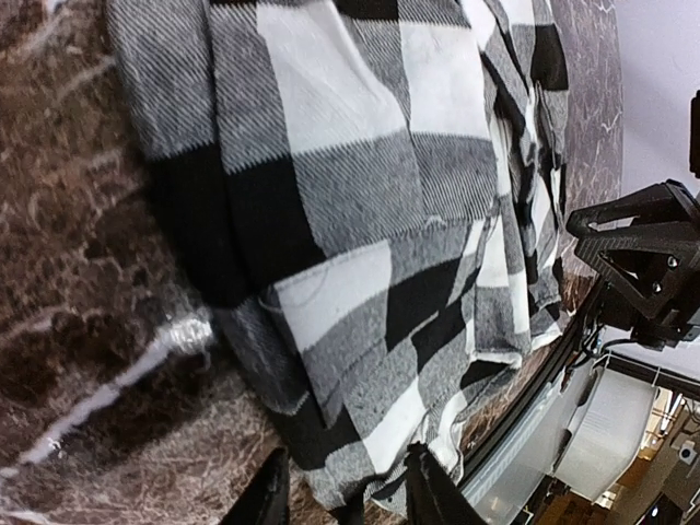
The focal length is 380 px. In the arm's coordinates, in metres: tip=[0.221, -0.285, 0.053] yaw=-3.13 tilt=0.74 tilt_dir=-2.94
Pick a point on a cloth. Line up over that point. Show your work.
Cloth: pixel (356, 158)
Spot straight below the gripper: (296, 420)
Offset right in the image ≈ 0.019 m
Offset up in the image ≈ 0.077 m
Image right, in the arm's axes = (cos(yaw), sin(yaw)) = (cos(-3.13), sin(-3.13)) = (-1.000, -0.012)
Image up, in the arm's axes = (-sin(yaw), cos(yaw)) = (0.012, -1.000)
Move = offset right * image right + offset up * image up = 0.019 * (-1.000, -0.012) + 0.077 * (0.012, -1.000) = (-0.018, -0.077) m
Goal = tip + move = (0.221, -0.285) + (-0.018, -0.077) = (0.203, -0.362) m
Distance to move = sqrt((-0.018)^2 + (-0.077)^2) = 0.079 m
Lined up before the move (within 0.02 m)? 0.079 >= 0.02, so no
